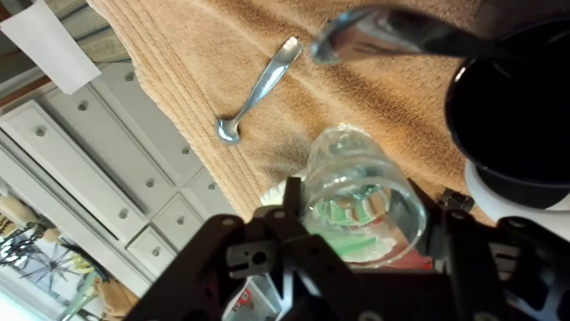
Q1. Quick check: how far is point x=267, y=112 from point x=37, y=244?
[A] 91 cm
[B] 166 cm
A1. B

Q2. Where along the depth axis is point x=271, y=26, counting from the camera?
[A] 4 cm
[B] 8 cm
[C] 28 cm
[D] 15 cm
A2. C

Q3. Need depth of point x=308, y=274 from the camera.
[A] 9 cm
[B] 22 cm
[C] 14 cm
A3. A

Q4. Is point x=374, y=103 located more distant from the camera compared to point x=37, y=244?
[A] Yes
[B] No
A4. B

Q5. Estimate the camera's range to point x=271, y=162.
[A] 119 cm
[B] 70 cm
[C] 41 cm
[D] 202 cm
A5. C

